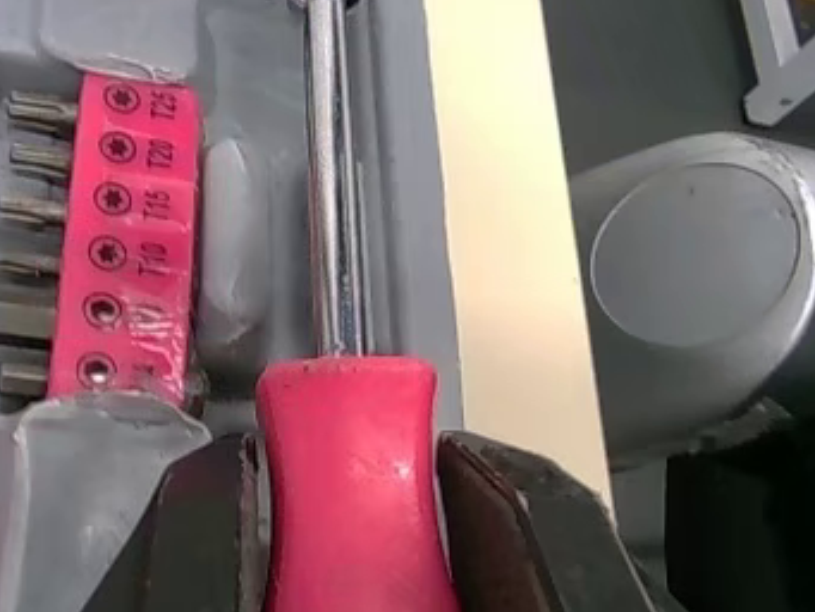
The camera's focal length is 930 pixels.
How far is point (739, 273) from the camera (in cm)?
24.6
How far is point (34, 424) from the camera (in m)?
0.100
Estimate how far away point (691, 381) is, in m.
0.253
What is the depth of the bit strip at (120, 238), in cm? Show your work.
Actual size ≈ 1.6 cm
Edges: (63, 233), (196, 245)
Size in the image = √((196 - 63)² + (245 - 233)²) = 134 px
Distance from the camera = focal length · actual size / size in the image = 930 · 1.6 / 134 = 11.1 cm
